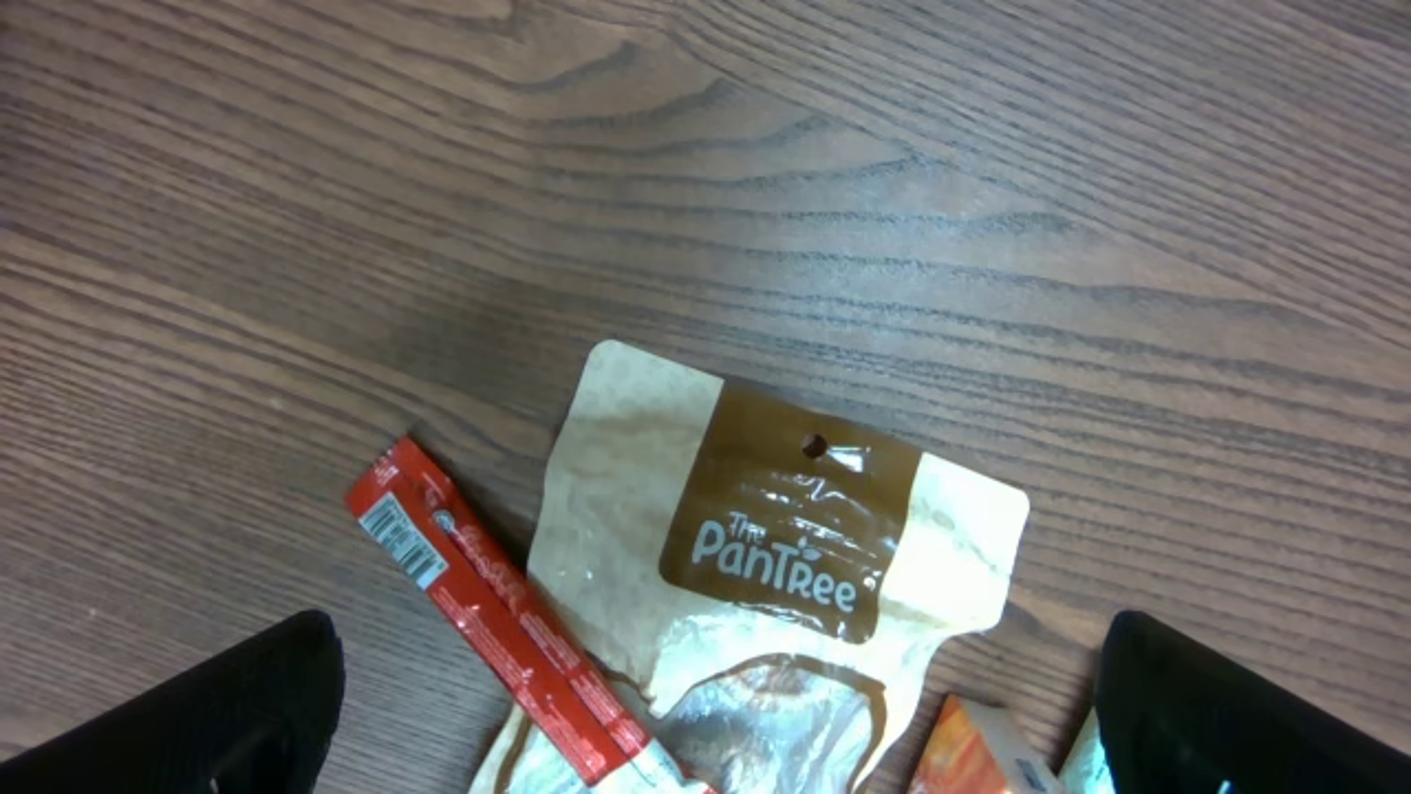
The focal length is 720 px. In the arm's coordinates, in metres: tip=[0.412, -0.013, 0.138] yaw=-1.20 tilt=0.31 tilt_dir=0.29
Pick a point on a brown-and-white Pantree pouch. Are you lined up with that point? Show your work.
Brown-and-white Pantree pouch: at (766, 554)
Going straight down, the gripper lands at: (693, 446)
Gap right in the picture ≈ 0.023 m
Gap up in the picture ≈ -0.032 m
Picture right, in the arm's axes = (cos(yaw), sin(yaw)) = (cos(-1.20), sin(-1.20)) = (0.362, -0.932)
Picture up, in the arm's axes = (-sin(yaw), cos(yaw)) = (0.932, 0.362)
Move = gap right × picture right + gap up × picture up = 0.023 × (0.362, -0.932) + (-0.032) × (0.932, 0.362) = (-0.021, -0.033) m
Goal = tip + move = (0.412, -0.013) + (-0.021, -0.033) = (0.391, -0.046) m
Distance to move = √((-0.021)² + (-0.033)²) = 0.039 m
Lined up (within 0.02 m)? 0.039 ≥ 0.02, so no
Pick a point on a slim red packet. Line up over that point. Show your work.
Slim red packet: at (408, 508)
Going straight down, the gripper lands at: (693, 446)
Gap right in the picture ≈ -0.092 m
Gap up in the picture ≈ -0.023 m
Picture right, in the arm's axes = (cos(yaw), sin(yaw)) = (cos(-1.20), sin(-1.20)) = (0.362, -0.932)
Picture up, in the arm's axes = (-sin(yaw), cos(yaw)) = (0.932, 0.362)
Move = gap right × picture right + gap up × picture up = -0.092 × (0.362, -0.932) + (-0.023) × (0.932, 0.362) = (-0.055, 0.077) m
Goal = tip + move = (0.412, -0.013) + (-0.055, 0.077) = (0.357, 0.064) m
Distance to move = √((-0.055)² + 0.077²) = 0.095 m
Lined up before moving (within 0.02 m)? 0.095 ≥ 0.02, so no
